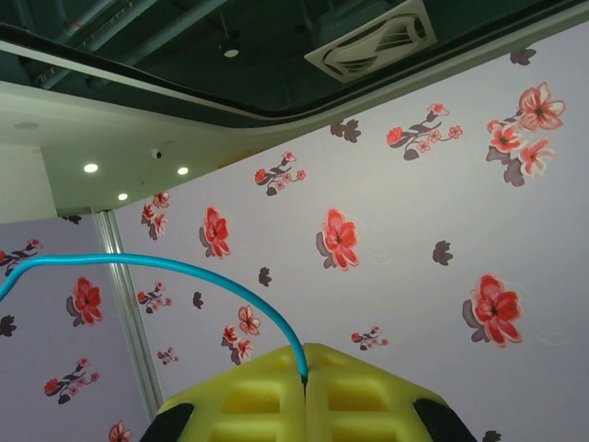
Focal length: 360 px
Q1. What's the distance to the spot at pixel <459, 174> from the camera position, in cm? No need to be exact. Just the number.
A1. 58

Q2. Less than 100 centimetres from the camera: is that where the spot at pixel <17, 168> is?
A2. no

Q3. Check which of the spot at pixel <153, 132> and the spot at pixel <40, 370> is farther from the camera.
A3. spot at pixel <153, 132>

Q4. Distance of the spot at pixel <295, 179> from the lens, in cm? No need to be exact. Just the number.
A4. 72

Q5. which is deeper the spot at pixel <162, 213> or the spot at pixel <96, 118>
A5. spot at pixel <96, 118>

